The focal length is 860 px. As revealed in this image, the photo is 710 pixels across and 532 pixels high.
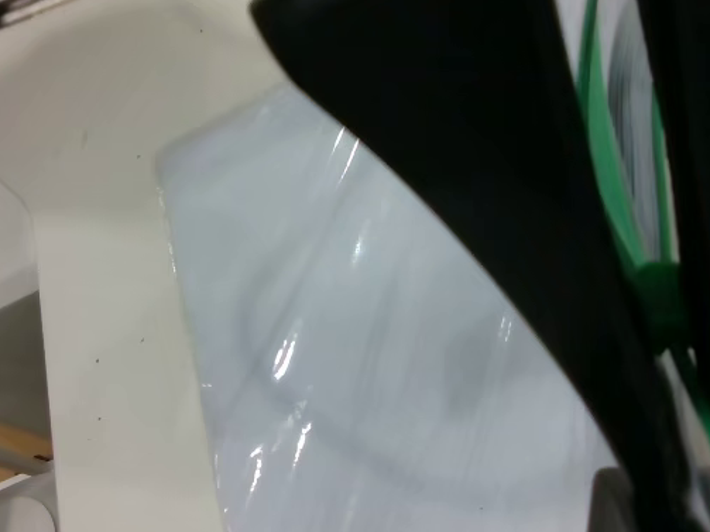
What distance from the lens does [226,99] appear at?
1.258 feet

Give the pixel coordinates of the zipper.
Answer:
[611, 160]

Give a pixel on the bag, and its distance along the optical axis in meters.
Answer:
(364, 369), 0.302 meters

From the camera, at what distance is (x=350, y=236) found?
12.85 inches

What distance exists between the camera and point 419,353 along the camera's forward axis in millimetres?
295

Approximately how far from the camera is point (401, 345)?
0.299 meters

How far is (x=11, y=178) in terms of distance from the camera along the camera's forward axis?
0.427m

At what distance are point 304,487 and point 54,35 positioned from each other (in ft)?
0.960

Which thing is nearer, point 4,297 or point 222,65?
point 222,65

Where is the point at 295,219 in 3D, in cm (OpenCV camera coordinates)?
(-2.4, -1.9, 34.1)

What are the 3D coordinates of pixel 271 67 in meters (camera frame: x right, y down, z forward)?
(-0.037, -0.087, 0.379)

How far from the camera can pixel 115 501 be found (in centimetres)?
32.6

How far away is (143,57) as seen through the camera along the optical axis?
16.49 inches

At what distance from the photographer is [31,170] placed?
423 mm

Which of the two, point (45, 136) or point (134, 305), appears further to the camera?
point (45, 136)

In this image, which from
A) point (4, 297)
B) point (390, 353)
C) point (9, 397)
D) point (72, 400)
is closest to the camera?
point (390, 353)

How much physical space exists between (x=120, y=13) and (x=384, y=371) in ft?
0.830

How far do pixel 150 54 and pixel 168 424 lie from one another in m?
0.188

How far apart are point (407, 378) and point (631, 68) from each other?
0.135 m
